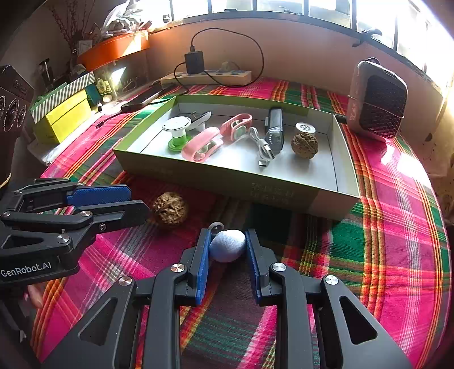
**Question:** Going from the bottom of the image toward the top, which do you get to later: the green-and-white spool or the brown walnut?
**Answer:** the green-and-white spool

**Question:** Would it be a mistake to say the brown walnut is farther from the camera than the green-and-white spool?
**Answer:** yes

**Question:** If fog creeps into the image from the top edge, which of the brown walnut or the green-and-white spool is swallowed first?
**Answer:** the green-and-white spool

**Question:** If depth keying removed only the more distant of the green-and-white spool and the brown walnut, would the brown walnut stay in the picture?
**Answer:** yes

